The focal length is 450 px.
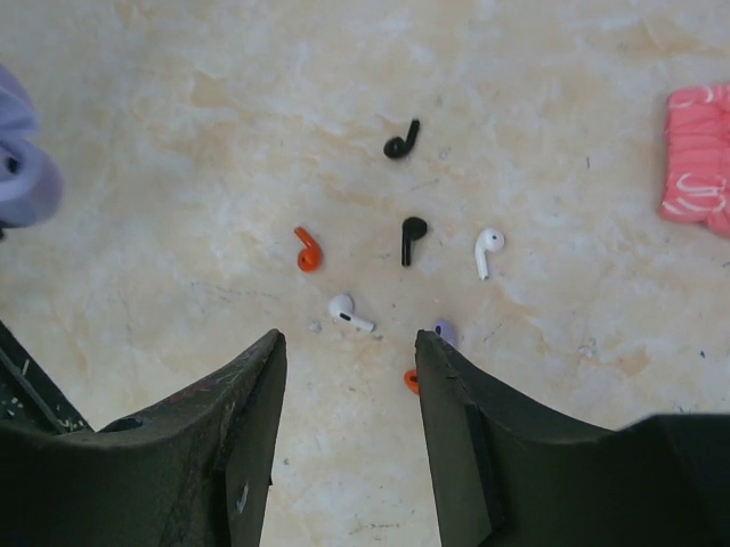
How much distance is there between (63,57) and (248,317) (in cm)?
28.2

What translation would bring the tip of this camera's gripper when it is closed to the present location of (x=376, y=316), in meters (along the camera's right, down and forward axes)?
(0.012, 0.005, 0.145)

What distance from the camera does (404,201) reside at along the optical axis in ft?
0.989

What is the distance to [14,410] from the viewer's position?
0.332 metres

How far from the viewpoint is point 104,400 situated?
32.1 centimetres

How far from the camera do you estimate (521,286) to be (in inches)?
11.03

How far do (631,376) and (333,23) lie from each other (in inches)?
12.38

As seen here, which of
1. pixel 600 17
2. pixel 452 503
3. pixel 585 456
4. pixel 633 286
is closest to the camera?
pixel 585 456

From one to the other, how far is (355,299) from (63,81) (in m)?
0.311

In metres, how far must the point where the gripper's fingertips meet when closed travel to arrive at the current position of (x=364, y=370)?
0.147

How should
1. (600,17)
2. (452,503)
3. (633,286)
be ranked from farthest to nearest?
(600,17) > (633,286) > (452,503)

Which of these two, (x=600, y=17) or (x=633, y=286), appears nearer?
(x=633, y=286)

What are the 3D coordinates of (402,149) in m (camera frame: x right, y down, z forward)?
(0.025, -0.086, 0.300)

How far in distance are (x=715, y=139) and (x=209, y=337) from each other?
0.337 metres

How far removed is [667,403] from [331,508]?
21.2cm

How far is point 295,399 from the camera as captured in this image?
0.296 meters

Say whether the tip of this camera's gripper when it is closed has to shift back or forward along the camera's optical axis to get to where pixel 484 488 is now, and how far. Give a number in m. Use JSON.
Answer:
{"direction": "back", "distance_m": 0.078}

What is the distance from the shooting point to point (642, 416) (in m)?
0.258

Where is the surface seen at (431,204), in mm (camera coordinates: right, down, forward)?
(44, -48, 298)

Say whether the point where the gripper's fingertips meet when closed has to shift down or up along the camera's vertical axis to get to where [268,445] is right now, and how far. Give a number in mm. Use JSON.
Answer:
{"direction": "down", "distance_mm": 25}

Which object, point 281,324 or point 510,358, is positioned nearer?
point 510,358

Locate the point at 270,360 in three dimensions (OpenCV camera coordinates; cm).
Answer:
(-2.5, 2.2, 11.8)

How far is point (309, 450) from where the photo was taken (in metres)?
0.290

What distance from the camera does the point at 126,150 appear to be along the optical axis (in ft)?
1.140

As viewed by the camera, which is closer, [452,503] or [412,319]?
[452,503]

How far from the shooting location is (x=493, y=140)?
29.6cm

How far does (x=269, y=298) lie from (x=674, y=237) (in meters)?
0.260
